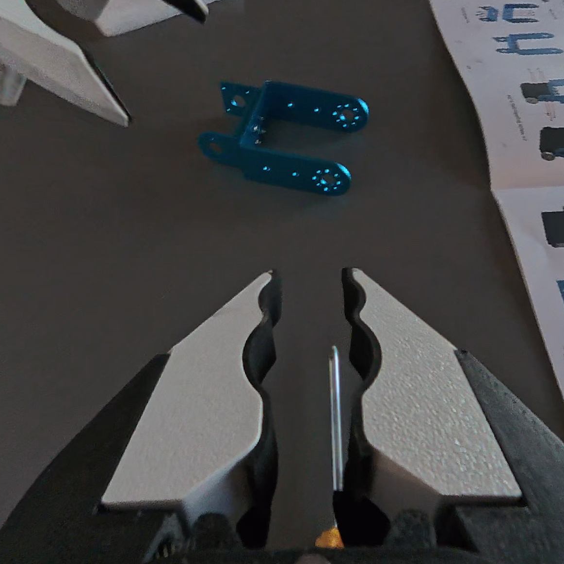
(1) i need the depth for the point at (297, 390)
Options: 17.8 cm | 8.4 cm
Solution: 17.8 cm
(2) The point at (9, 166) — depth?
Options: 7.9 cm | 14.3 cm | 25.7 cm | 46.4 cm
Solution: 25.7 cm
(3) From where this photo was taken, how far away is the point at (535, 44)?
Options: 28.0 cm | 19.6 cm | 40.2 cm
Solution: 28.0 cm
(4) depth from camera for the point at (268, 325)
Options: 2.2 cm | 10.8 cm | 6.4 cm | 3.8 cm
Solution: 10.8 cm
